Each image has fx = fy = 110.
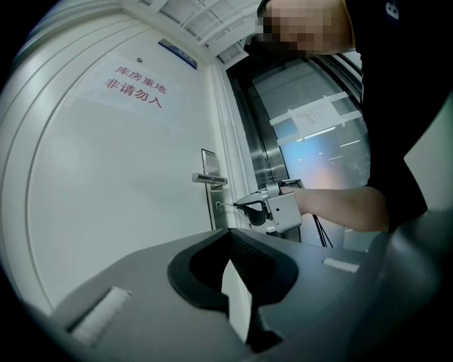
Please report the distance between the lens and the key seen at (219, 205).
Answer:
Approx. 35.6 cm
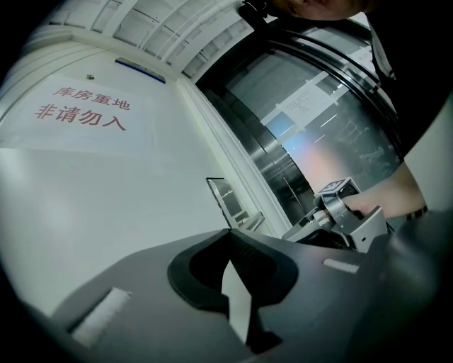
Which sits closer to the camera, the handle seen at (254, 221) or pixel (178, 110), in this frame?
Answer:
The handle seen at (254, 221)
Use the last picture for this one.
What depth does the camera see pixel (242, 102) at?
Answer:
Approx. 77.8 cm
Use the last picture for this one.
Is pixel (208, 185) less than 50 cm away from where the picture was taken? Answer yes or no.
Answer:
Yes
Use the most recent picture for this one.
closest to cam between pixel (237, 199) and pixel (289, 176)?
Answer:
Pixel (237, 199)
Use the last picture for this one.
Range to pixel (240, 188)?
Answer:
Approx. 29.0 cm
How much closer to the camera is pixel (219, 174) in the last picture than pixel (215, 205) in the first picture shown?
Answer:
5.4 cm
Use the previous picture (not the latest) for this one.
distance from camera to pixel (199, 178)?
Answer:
Approx. 24.6 cm
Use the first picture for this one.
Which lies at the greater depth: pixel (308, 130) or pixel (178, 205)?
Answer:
Pixel (308, 130)
